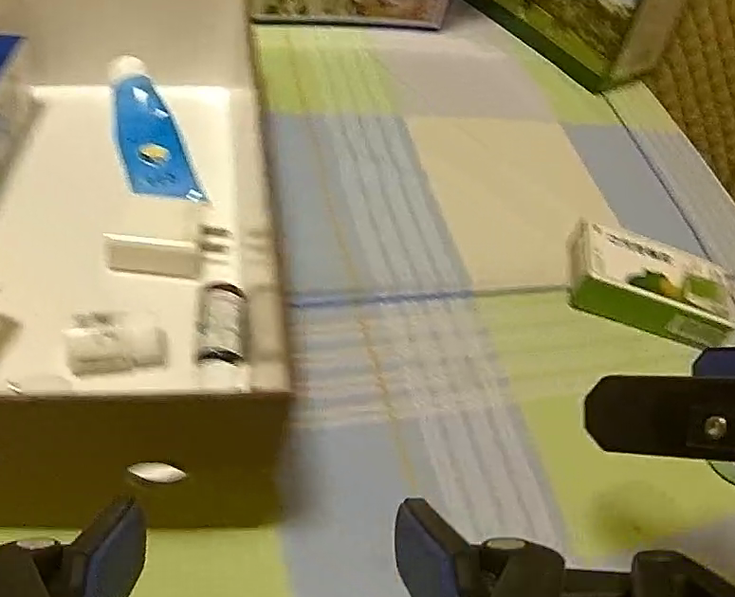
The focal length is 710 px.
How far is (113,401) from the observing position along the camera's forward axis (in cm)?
21.0

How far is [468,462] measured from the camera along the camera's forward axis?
360 mm

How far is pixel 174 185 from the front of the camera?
433mm

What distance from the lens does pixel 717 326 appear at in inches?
17.18

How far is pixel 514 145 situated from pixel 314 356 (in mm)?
272

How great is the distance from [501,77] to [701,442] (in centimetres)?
52.2

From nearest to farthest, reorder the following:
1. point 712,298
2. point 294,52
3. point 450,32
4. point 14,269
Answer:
point 14,269
point 712,298
point 294,52
point 450,32

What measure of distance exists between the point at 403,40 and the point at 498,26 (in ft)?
0.420

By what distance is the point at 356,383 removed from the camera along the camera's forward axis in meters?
0.377

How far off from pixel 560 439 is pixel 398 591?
0.133m

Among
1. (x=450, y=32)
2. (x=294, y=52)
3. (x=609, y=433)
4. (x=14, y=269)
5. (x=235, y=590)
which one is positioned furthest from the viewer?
(x=450, y=32)

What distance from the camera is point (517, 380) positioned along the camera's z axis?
403 millimetres

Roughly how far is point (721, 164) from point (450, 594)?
3.589 feet

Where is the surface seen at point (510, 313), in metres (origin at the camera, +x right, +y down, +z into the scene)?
(0.089, 0.008, 0.435)

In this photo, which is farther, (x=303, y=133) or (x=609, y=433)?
(x=303, y=133)

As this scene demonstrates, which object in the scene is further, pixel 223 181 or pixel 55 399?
pixel 223 181

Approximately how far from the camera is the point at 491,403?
0.389m

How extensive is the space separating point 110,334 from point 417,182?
0.249 meters

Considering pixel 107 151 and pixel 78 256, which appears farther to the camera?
pixel 107 151

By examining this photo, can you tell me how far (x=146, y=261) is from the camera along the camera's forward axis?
1.256 feet

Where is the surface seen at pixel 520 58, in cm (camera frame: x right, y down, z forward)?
(15.1, -23.1, 64.8)

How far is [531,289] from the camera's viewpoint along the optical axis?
1.483 feet

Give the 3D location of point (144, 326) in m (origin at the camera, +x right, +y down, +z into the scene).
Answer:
(-0.112, 0.014, 0.345)
